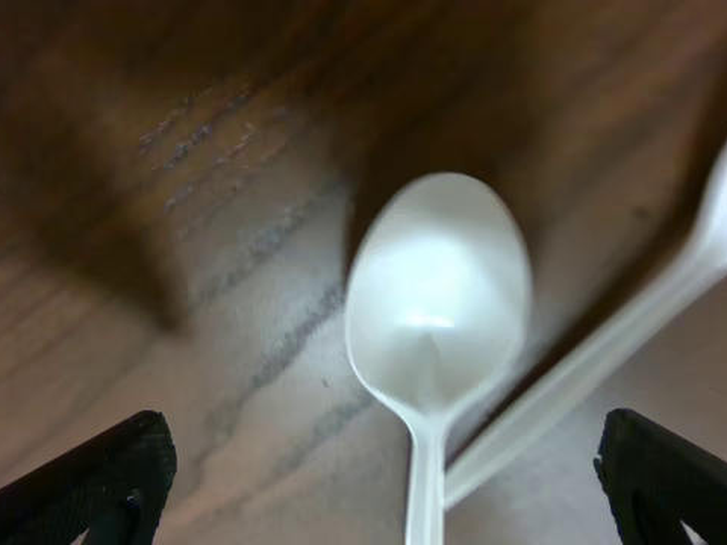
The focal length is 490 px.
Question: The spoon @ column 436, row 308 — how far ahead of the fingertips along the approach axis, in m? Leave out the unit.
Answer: 0.026

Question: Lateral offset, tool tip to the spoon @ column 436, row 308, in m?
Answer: right 0.013

